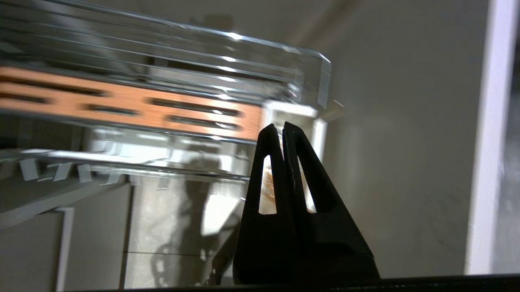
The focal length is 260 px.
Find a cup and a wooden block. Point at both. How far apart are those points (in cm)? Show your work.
Cup: pixel (292, 111), depth: about 34.6 cm
Wooden block: pixel (129, 103), depth: about 31.7 cm
Difference across the image: about 20.1 cm
Depth difference = 34.6 - 31.7 = 2.9 cm
Distance = sqrt(difference across the image^2 + depth difference^2) = sqrt(20.1^2 + 2.9^2) = 20.3 cm
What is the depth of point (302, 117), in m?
0.35
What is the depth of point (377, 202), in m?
0.25
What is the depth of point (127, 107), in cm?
31.7
